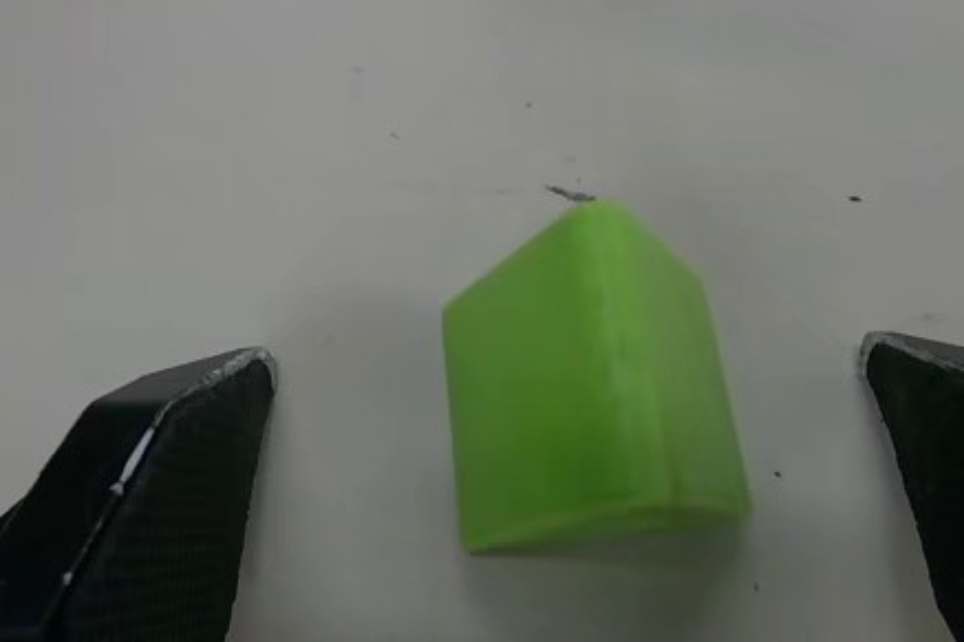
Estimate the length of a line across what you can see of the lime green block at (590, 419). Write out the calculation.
True span ≈ 3.0 cm
Edges: (560, 217), (608, 538)
Span in the image = √((608 − 560)² + (538 − 217)²) = 325 px
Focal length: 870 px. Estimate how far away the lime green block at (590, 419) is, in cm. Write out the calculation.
Depth = focal length × true span ÷ span in the image = 870 × 3.0 ÷ 325 = 8.0 cm
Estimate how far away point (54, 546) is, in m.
0.061
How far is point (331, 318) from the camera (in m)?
0.104
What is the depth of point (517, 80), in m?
0.116
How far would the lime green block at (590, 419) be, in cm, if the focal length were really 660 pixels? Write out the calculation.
Depth = focal length × true span ÷ span in the image = 660 × 3.0 ÷ 325 = 6.1 cm
